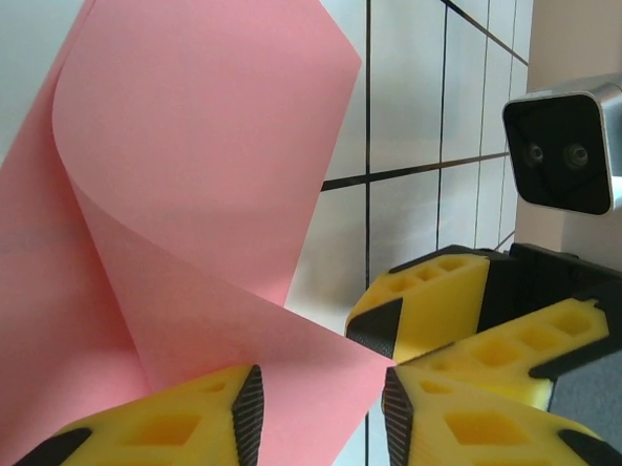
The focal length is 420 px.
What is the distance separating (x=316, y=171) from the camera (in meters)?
0.161

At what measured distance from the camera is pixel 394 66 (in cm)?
20.5

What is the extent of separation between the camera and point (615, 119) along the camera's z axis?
0.120 metres

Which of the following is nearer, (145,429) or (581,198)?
(145,429)

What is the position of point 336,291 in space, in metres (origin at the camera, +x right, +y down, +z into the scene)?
(0.011, 0.026, 0.182)

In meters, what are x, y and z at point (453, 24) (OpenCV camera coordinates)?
(0.093, -0.136, 0.267)

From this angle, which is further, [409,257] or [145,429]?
[409,257]

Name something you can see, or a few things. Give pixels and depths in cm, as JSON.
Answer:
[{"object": "paper", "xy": [195, 136], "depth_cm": 11.4}]

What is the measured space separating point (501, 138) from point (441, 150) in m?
0.179

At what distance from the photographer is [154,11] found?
0.100 m

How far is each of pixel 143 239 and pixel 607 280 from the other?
14.5cm

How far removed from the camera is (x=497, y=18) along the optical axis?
0.355 metres

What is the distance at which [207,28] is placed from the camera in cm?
11.3

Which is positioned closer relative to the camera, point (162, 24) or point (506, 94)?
point (162, 24)

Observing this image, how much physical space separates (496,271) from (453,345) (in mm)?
58

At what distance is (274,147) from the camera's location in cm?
14.0

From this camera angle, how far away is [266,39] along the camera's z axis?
13.1 centimetres

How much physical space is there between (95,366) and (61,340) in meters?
0.011
